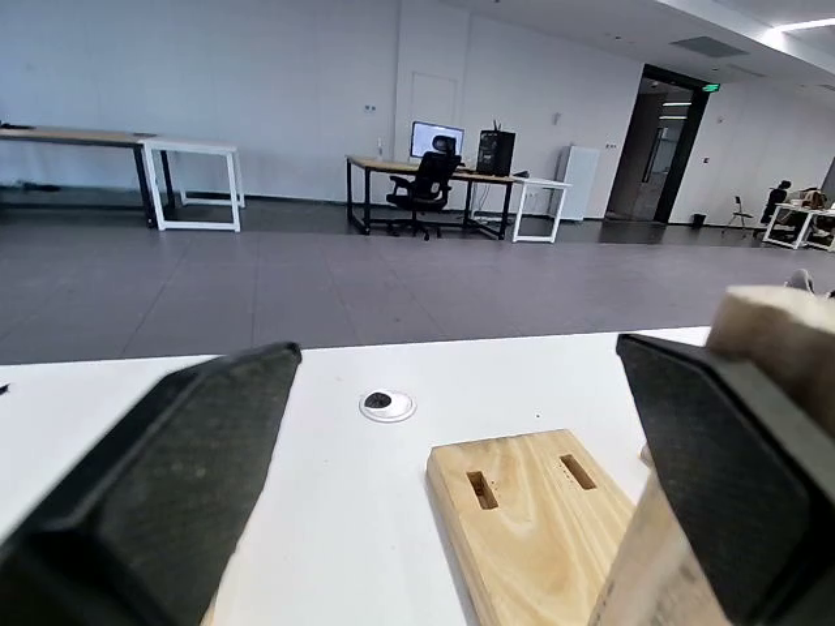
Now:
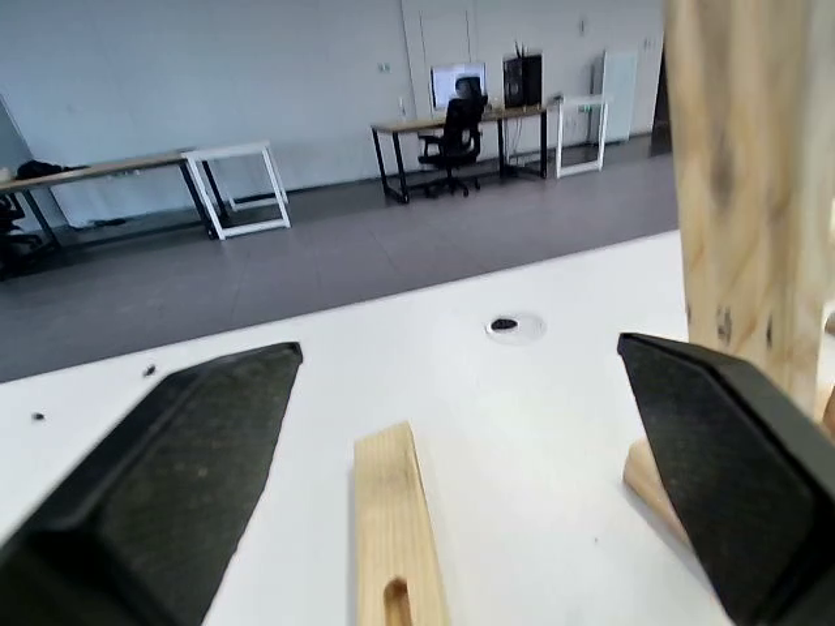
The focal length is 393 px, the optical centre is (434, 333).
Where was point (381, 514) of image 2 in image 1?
hidden
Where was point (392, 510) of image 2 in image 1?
hidden
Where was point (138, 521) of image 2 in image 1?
on the gripper
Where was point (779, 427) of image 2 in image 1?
on the gripper
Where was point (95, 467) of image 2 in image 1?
on the gripper
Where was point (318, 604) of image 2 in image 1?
out of view
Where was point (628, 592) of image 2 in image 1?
out of view
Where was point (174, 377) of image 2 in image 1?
on the gripper
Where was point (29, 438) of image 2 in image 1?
out of view
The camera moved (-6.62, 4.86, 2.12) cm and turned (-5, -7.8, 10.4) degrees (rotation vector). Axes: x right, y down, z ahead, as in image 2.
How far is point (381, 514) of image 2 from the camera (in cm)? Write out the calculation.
Match in image 1: hidden, so can't triangulate
Depth ≈ 22.8 cm
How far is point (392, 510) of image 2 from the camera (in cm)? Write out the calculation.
Match in image 1: hidden, so can't triangulate
Depth ≈ 22.9 cm
